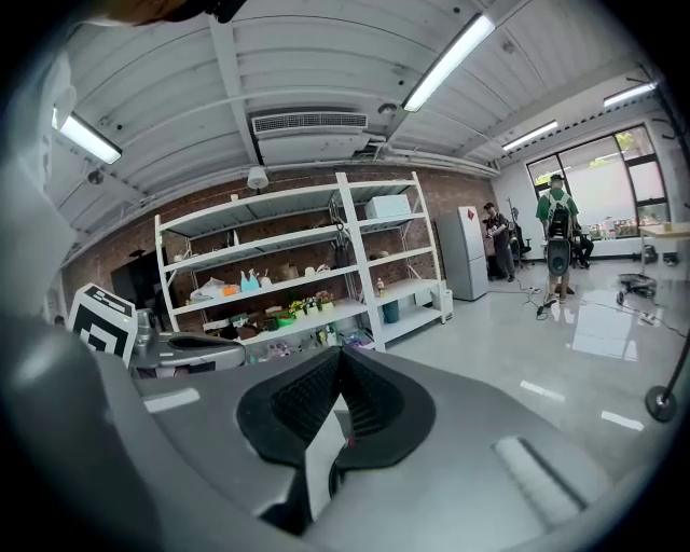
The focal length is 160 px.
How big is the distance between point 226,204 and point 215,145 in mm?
1057

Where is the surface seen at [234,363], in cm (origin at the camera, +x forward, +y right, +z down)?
(14.2, -11.5, 9.6)

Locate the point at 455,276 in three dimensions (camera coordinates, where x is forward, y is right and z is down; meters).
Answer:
(2.252, 1.771, 0.043)

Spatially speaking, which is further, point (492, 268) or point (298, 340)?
point (492, 268)

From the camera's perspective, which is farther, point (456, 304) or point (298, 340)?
point (456, 304)

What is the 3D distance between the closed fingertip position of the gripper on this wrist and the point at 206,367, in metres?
0.129

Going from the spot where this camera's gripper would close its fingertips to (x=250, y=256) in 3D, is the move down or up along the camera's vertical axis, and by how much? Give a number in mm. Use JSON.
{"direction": "up", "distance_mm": 257}

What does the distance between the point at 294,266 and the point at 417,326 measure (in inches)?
56.64

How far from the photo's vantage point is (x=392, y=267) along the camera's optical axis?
87.87 inches

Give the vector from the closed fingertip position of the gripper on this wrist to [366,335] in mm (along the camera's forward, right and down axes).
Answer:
(1489, 249, 582)

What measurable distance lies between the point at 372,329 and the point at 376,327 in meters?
0.046

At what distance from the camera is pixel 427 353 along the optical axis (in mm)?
1347

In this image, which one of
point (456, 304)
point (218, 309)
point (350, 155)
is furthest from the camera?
point (456, 304)

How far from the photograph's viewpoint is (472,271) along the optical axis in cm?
199.3

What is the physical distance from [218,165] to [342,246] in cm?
210.4

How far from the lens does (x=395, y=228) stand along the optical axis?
2.167 meters

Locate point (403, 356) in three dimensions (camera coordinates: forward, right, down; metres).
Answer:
(1.415, 0.590, 0.794)

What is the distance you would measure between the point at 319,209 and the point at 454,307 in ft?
7.569

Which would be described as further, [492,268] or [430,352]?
[492,268]

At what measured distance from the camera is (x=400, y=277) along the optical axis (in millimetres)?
2257

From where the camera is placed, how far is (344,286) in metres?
2.047

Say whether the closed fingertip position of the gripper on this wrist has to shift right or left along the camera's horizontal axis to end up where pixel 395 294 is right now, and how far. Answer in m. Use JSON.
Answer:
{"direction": "right", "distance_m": 0.544}

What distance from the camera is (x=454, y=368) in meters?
1.044

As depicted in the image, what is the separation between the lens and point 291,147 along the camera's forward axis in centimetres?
147.8

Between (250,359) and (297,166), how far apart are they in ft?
7.441

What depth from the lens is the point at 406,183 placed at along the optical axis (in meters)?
1.587

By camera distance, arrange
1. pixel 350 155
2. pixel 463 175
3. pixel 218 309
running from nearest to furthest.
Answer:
pixel 218 309 < pixel 350 155 < pixel 463 175
